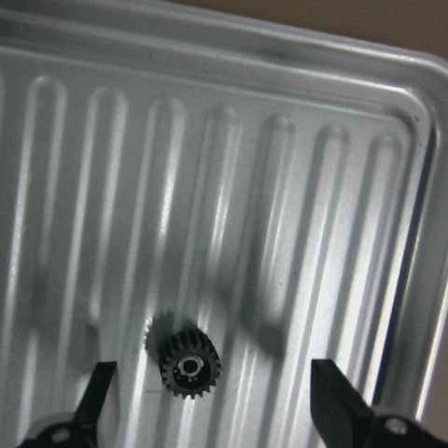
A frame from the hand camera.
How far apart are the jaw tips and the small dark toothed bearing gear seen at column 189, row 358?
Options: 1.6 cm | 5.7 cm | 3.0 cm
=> 1.6 cm
